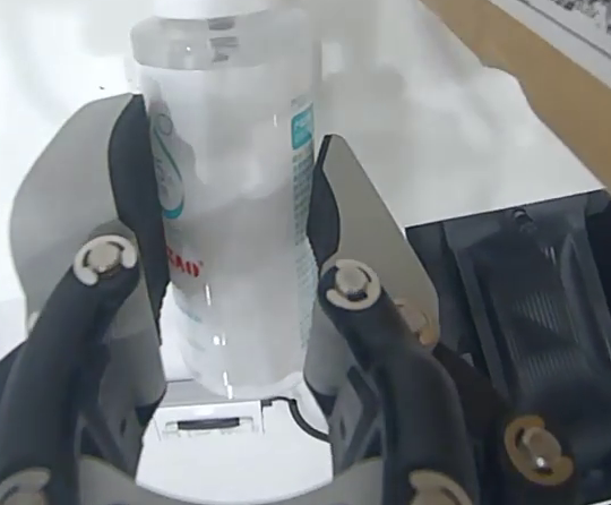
Input: 2 inches: is the spray bottle at (222, 79) farther than that from the camera? Answer yes or no.
Output: yes
Input: From where the camera sits, does the surface at (3, 95) lie nearer than the surface at (227, 25)? Answer yes or no.
Output: no
Input: Could you figure out which of the surface at (154, 35) and the surface at (609, 205) is farther away?
Output: the surface at (609, 205)
Input: Would you say the surface at (156, 453) lies more than 100 inches from where the camera is? Answer yes or no.
Output: no
Input: What depth would a depth sensor at the camera report for the surface at (604, 454)? (in inches)
Output: 29.3 inches
Input: 6 inches — is the surface at (547, 86) closer than that to the camera? Answer yes or no.
Output: yes
